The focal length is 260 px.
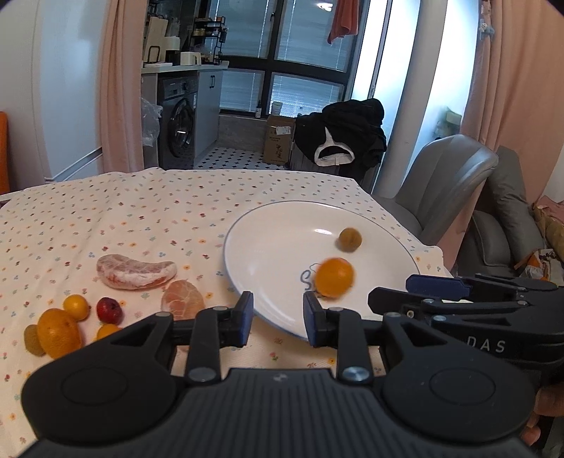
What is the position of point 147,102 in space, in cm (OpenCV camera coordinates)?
(-70.4, -71.1, 113.8)

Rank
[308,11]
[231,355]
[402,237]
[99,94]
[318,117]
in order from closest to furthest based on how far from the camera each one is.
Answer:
[231,355], [402,237], [99,94], [318,117], [308,11]

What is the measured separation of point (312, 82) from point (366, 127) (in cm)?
168.6

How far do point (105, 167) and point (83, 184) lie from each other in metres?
0.773

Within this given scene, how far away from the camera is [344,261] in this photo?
0.251 meters

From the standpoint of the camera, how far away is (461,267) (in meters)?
1.095

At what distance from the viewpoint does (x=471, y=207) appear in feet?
3.106

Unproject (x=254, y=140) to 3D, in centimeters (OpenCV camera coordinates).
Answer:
(-26.7, -100.0, 261.7)

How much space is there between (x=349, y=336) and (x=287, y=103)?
9.230 ft

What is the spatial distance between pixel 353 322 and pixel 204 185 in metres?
0.380

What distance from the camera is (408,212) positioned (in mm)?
1139

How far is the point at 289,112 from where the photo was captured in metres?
2.545

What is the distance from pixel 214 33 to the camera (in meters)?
1.973

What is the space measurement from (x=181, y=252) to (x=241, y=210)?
117 millimetres

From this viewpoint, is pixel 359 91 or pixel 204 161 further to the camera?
pixel 204 161

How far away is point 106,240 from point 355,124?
1088mm

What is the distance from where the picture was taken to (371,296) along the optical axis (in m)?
0.178

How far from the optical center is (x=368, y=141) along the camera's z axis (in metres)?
1.067

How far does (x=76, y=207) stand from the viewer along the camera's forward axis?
1.028 feet

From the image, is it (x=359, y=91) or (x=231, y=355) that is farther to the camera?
(x=359, y=91)

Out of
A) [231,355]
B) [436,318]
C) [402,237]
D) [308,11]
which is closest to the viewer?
[436,318]

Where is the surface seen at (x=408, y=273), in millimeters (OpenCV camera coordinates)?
(141, 42, 262)
